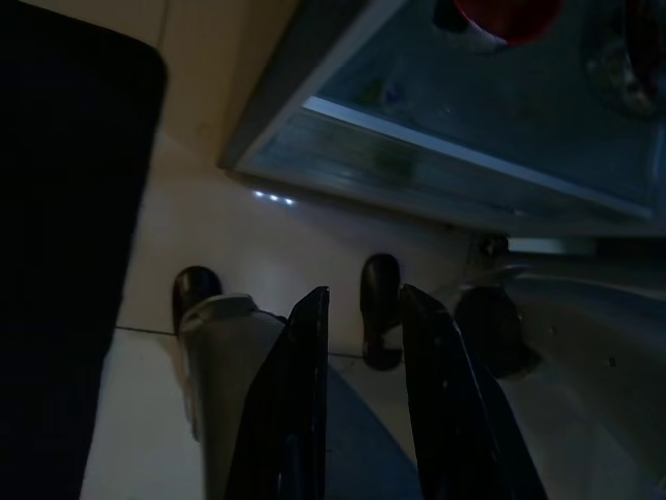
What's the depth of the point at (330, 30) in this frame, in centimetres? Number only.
20.0
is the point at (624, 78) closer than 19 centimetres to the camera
no
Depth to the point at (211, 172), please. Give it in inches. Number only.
23.7
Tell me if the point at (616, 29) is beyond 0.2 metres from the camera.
yes
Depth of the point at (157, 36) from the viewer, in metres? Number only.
0.570
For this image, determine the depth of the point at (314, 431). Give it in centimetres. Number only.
7.1
